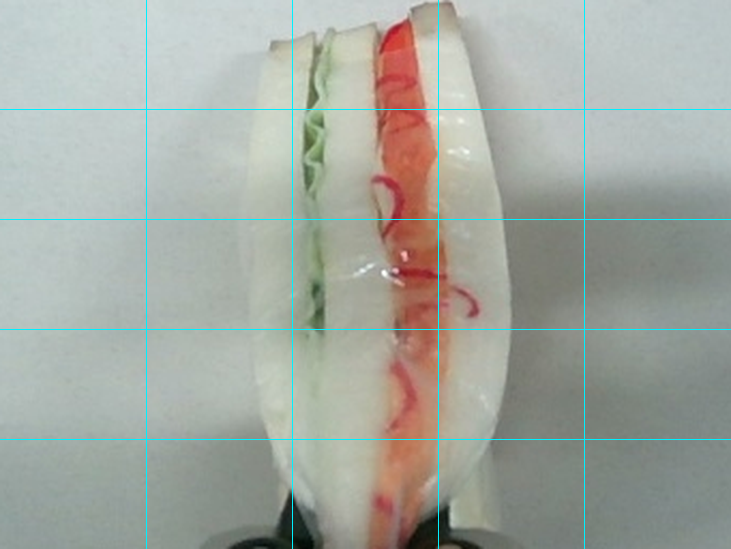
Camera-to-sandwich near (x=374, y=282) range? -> 14.8 cm.
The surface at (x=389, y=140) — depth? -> 16.0 cm.
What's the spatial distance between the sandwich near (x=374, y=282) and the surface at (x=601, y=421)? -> 11.5 cm.
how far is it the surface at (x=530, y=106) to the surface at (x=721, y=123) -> 5.2 cm.
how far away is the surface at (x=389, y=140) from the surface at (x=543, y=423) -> 11.1 cm.
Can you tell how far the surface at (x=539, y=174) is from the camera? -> 21.9 cm.
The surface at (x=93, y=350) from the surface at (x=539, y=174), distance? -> 13.1 cm.
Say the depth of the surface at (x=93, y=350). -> 23.8 cm.
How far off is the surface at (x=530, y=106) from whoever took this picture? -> 21.5 cm.
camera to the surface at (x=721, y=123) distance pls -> 21.2 cm.
